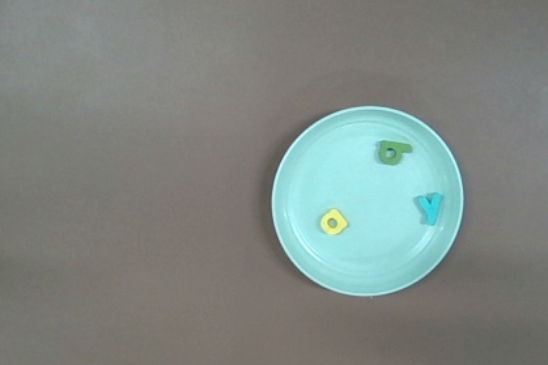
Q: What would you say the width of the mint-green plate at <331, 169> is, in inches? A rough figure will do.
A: Around 8in
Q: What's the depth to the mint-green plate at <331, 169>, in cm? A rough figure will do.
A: Around 54cm
